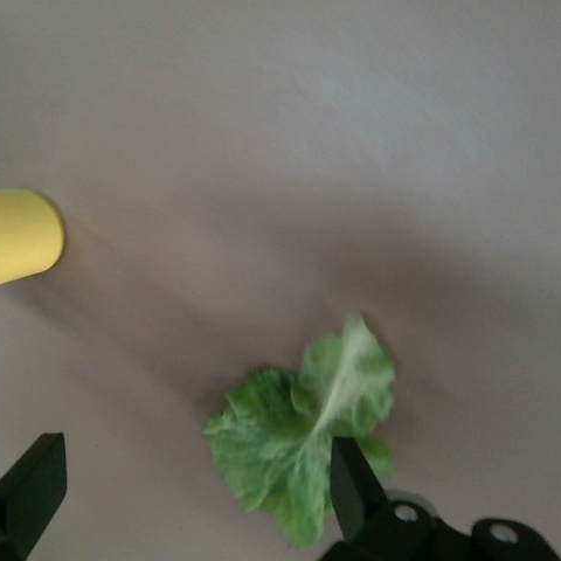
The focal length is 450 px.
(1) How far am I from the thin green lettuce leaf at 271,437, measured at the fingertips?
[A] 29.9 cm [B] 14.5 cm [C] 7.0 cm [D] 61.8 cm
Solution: B
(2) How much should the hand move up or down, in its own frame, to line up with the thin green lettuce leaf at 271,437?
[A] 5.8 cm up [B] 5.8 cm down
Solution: B
